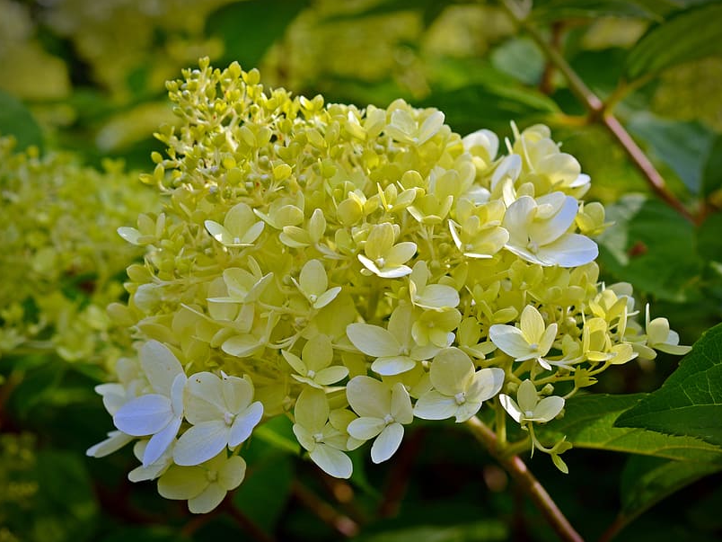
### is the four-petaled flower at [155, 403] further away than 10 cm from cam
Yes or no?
yes

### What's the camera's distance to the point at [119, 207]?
about 45.1 cm

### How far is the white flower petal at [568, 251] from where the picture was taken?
about 32.8 cm

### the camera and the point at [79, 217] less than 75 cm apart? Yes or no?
yes

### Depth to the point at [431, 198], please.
about 32.5 cm

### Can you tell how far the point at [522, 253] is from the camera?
about 32.3 cm

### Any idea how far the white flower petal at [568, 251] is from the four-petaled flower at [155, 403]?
about 12.9 cm

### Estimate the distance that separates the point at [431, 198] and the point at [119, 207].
about 17.3 cm

